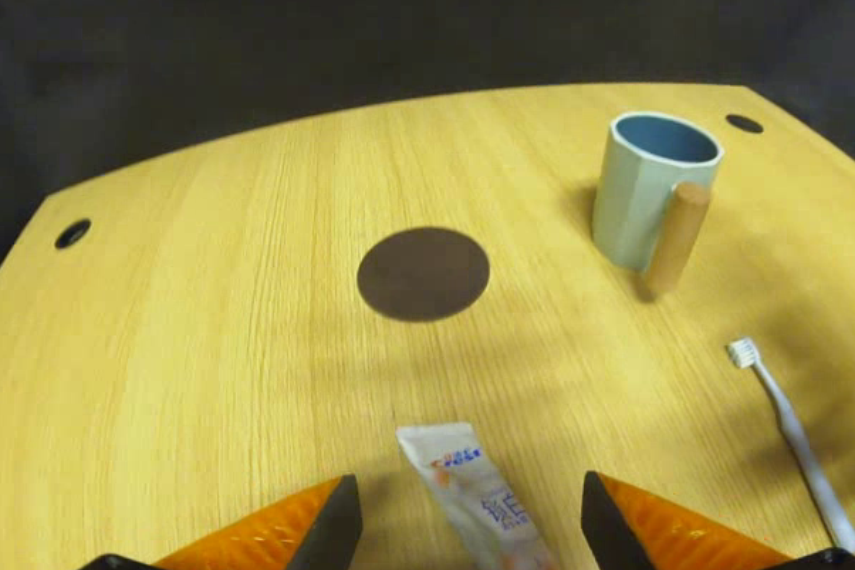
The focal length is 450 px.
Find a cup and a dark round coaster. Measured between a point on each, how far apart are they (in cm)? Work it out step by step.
Cup: at (661, 138), depth ≈ 27.1 cm
Dark round coaster: at (421, 276), depth ≈ 29.2 cm
Offset in the image plane ≈ 19.2 cm
Depth offset = 29.2 - 27.1 = 2.1 cm
Total distance = √(offset in the image plane² + depth offset²) = √(19.2² + 2.1²) = 19.3 cm
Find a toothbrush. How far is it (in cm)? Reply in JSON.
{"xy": [743, 351], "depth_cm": 23.9}
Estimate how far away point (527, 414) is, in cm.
22.5
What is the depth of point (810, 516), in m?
0.167
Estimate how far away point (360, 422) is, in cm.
22.3
